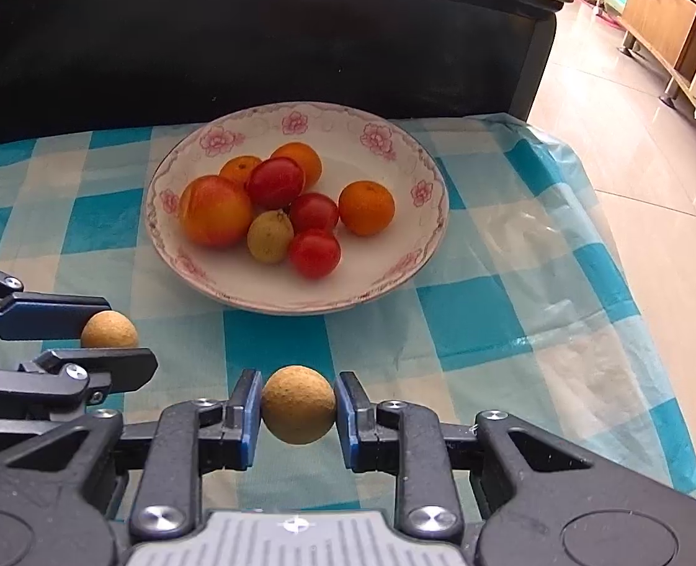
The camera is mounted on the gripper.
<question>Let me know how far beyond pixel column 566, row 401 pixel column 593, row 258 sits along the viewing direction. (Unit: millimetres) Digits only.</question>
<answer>44</answer>
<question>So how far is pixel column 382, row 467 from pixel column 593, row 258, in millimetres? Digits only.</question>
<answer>237</answer>
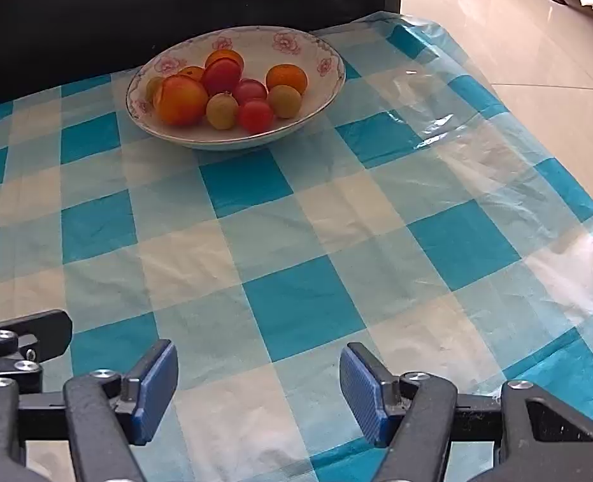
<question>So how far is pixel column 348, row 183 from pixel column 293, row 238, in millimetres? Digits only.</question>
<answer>60</answer>
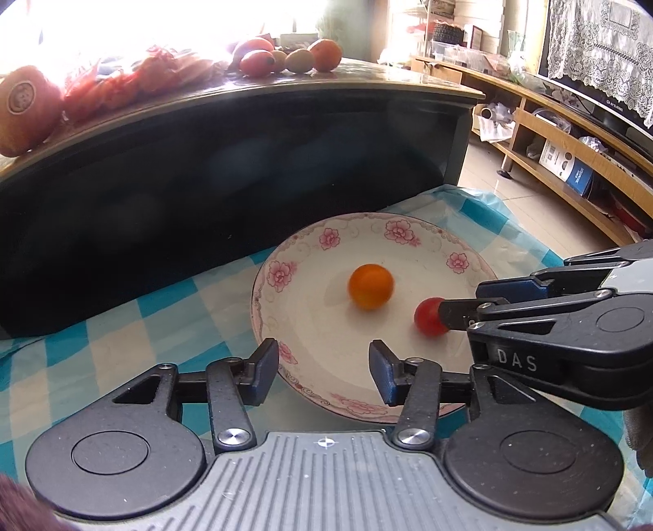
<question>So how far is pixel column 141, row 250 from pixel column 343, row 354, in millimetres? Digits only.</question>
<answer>182</answer>
